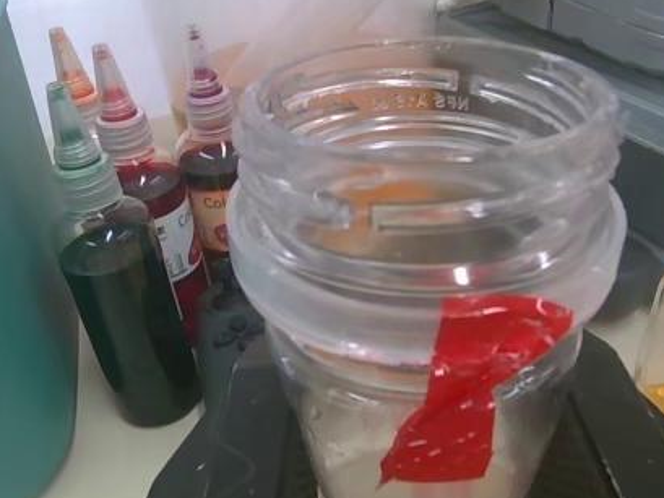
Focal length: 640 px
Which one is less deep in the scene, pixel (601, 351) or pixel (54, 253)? Pixel (601, 351) is in front.
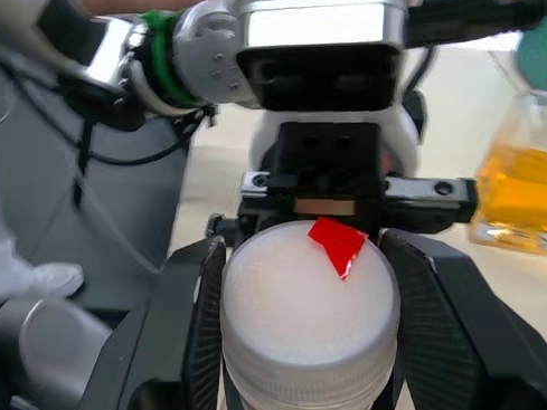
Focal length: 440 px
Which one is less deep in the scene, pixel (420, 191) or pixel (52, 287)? Pixel (420, 191) is in front.
